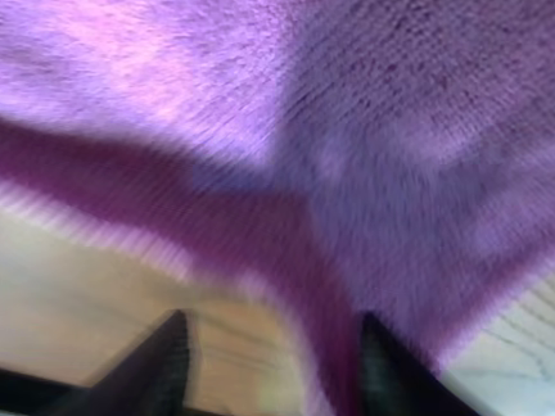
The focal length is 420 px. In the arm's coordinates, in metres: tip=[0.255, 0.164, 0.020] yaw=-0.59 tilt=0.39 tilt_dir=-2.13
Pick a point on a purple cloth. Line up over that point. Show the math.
Purple cloth: pixel (359, 131)
Spot straight below the gripper: (269, 227)
Offset right in the image ≈ 0.019 m
Offset up in the image ≈ 0.036 m
Image right, in the arm's axes = (cos(yaw), sin(yaw)) = (cos(-0.59), sin(-0.59)) = (0.831, -0.556)
Image up, in the arm's axes = (-sin(yaw), cos(yaw)) = (0.556, 0.831)
Move = offset right · image right + offset up · image up = 0.019 · (0.831, -0.556) + 0.036 · (0.556, 0.831) = (0.036, 0.019) m
Target = tip + move = (0.255, 0.164) + (0.036, 0.019) = (0.291, 0.183) m
Distance to move = √(0.036² + 0.019²) = 0.041 m
Lined up before the move (within 0.02 m)? 0.041 ≥ 0.02, so no
